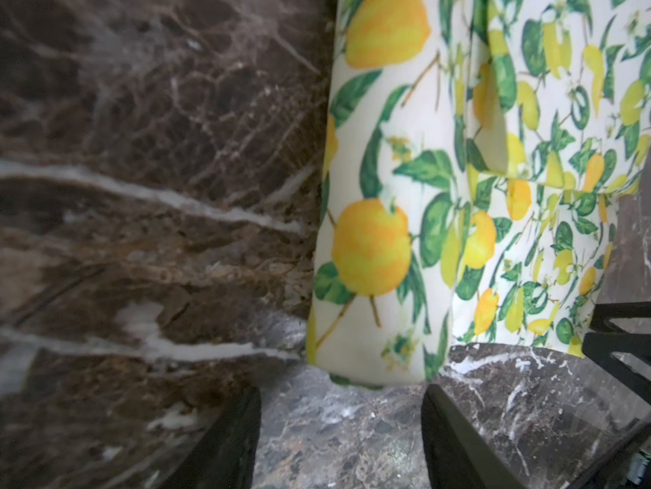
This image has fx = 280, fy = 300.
So how far away from us is pixel (92, 27) in this picture? I need it in m. Reply in plain English. -> Relative to the camera, pixel (92, 27) sits at a depth of 0.069 metres.
In this photo, does pixel (91, 265) lie less than 0.15 metres from the point the shot was taken from? -> Yes.
Is pixel (394, 268) nearer the camera than pixel (511, 253) is? -> Yes.
Quick one: pixel (85, 168) or pixel (638, 336), which is farther out from the camera? Reply in plain English. -> For pixel (638, 336) versus pixel (85, 168), the deeper object is pixel (638, 336).
Length of the straight line joining pixel (394, 268) and pixel (638, 336)? I need it in m. Reply in plain English. -> Measured point to point, pixel (394, 268) and pixel (638, 336) are 0.209 metres apart.
For this image, determine the depth of pixel (381, 268). I need it in m. Reply in plain English. -> Seen from the camera, pixel (381, 268) lies at a depth of 0.072 metres.
